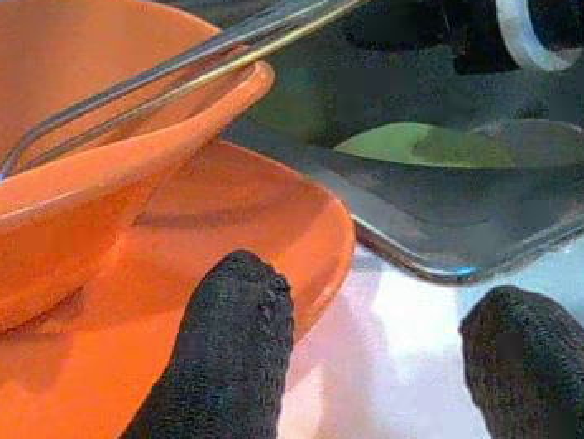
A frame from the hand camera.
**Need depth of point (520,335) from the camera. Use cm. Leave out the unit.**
8.4

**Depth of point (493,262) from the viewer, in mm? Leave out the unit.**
209

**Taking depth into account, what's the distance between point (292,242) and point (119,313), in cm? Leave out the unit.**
5.3

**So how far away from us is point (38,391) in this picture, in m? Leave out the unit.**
0.155

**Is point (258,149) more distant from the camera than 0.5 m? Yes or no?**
No.

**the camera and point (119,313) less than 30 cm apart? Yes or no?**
Yes.

